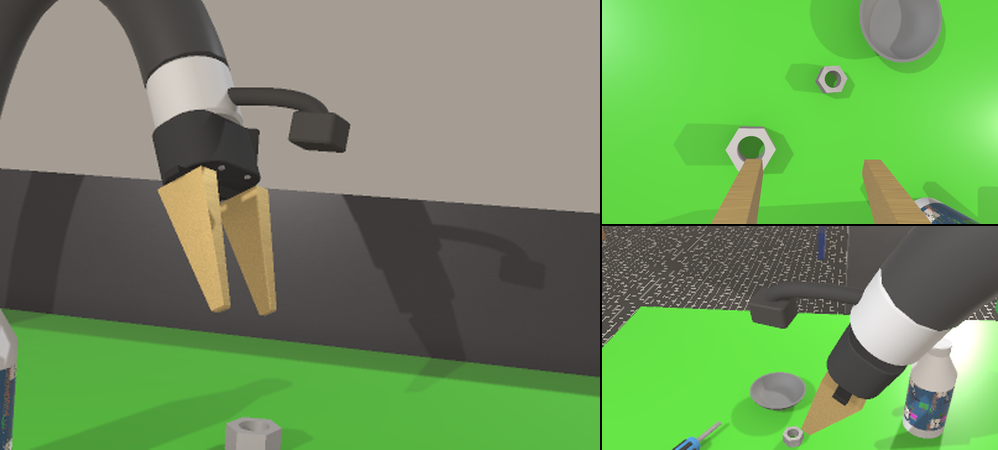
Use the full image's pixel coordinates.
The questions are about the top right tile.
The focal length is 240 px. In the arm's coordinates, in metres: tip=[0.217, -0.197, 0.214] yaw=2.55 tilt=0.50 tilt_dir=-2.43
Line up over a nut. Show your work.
Nut: pixel (745, 132)
Going straight down, the gripper lands at: (787, 136)
Offset right in the image ≈ -0.040 m
Offset up in the image ≈ 0.006 m
Image right, in the arm's axes = (cos(yaw), sin(yaw)) = (cos(2.55), sin(2.55)) = (-0.830, 0.558)
Image up, in the arm's axes = (-sin(yaw), cos(yaw)) = (-0.558, -0.830)
Move = offset right · image right + offset up · image up = -0.040 · (-0.830, 0.558) + 0.006 · (-0.558, -0.830) = (0.030, -0.027) m
Goal = tip + move = (0.217, -0.197) + (0.030, -0.027) = (0.247, -0.224) m
Length of the move = √(0.030² + (-0.027)²) = 0.040 m
Lined up before moving (within 0.02 m)? 0.040 ≥ 0.02, so no
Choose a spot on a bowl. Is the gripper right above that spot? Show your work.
Bowl: pixel (901, 27)
Going straight down, the gripper lands at: (787, 136)
Offset right in the image ≈ 0.119 m
Offset up in the image ≈ 0.115 m
Image right, in the arm's axes = (cos(yaw), sin(yaw)) = (cos(2.55), sin(2.55)) = (-0.830, 0.558)
Image up, in the arm's axes = (-sin(yaw), cos(yaw)) = (-0.558, -0.830)
Move = offset right · image right + offset up · image up = 0.119 · (-0.830, 0.558) + 0.115 · (-0.558, -0.830) = (-0.163, -0.029) m
Goal = tip + move = (0.217, -0.197) + (-0.163, -0.029) = (0.054, -0.226) m
Length of the move = √((-0.163)² + (-0.029)²) = 0.166 m
Lined up (within 0.02 m)? 0.166 ≥ 0.02, so no
